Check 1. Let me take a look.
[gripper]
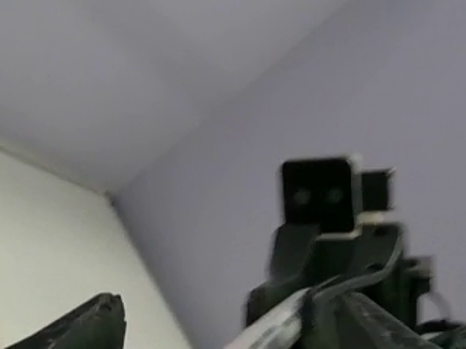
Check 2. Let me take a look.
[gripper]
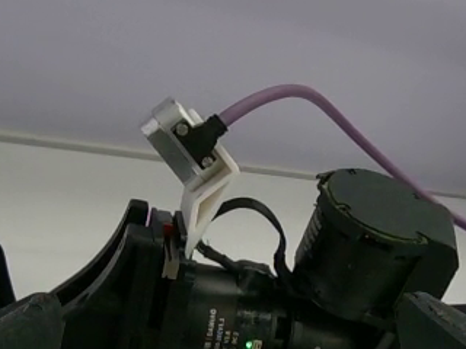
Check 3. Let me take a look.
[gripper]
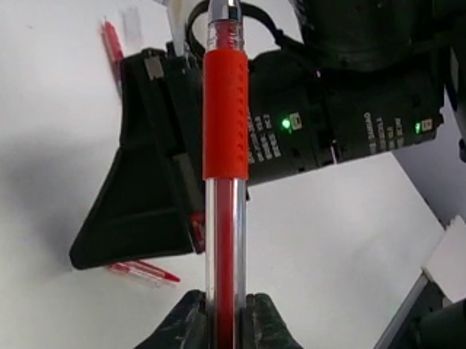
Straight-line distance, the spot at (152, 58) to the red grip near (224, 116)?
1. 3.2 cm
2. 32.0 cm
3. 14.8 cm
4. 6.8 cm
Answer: 3. 14.8 cm
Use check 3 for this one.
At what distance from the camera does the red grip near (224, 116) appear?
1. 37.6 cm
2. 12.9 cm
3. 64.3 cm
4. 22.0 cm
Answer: 2. 12.9 cm
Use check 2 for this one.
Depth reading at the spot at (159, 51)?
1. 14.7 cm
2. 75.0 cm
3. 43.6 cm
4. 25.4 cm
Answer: 2. 75.0 cm
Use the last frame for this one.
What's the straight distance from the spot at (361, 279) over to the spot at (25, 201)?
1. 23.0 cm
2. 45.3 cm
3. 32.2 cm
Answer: 3. 32.2 cm
